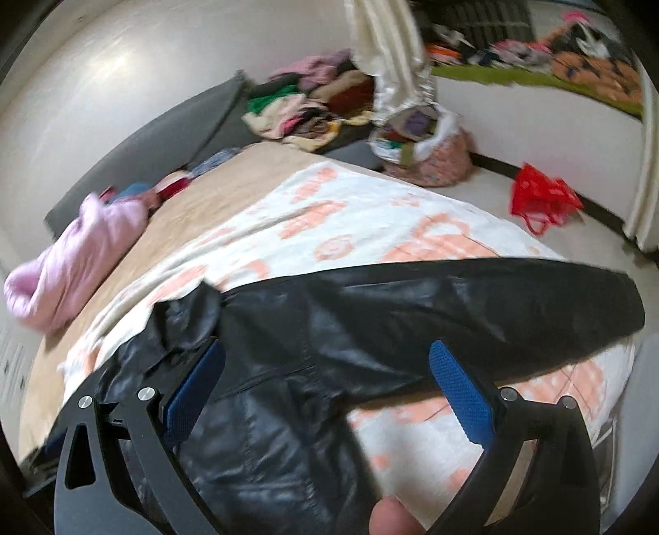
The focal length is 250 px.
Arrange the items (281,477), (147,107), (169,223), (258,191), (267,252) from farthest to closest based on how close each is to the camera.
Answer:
(147,107), (169,223), (258,191), (267,252), (281,477)

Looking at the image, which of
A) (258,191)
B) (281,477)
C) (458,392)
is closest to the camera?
(458,392)

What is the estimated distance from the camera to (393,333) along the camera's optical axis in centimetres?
21.7

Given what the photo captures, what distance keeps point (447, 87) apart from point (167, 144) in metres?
1.98

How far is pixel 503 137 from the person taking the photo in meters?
1.05

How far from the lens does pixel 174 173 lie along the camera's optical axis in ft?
4.87

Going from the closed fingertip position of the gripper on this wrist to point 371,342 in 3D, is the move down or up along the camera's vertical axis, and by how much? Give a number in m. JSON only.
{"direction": "down", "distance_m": 0.028}

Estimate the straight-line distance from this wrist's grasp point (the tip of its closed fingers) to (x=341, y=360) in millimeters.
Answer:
98

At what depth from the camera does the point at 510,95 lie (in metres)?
0.84

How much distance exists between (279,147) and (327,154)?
327mm

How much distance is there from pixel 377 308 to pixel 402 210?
0.22 m

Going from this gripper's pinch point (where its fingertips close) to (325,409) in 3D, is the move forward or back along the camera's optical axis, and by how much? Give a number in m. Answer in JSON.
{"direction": "forward", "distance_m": 0.054}

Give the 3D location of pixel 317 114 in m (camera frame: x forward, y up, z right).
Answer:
(1.335, 0.948, -0.063)

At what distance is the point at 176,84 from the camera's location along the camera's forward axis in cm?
132.3

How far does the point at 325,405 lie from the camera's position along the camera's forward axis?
0.19 meters

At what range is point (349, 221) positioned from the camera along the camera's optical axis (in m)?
0.43

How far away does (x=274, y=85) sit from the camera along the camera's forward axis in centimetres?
126.8

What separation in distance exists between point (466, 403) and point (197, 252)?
588 mm

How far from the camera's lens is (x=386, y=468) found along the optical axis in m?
0.15

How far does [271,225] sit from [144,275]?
396 mm

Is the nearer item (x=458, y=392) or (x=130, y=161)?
(x=458, y=392)

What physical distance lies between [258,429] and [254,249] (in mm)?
342

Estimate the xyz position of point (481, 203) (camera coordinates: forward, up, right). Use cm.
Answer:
(108.8, 34.0, 78.3)

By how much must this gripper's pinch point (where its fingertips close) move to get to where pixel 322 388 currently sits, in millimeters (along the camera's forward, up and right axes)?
(70, -64, -6)

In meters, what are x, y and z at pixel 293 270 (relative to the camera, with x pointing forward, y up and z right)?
(0.378, -0.001, -0.051)

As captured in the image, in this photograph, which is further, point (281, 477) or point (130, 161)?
point (130, 161)

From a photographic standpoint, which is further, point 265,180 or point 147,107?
point 147,107
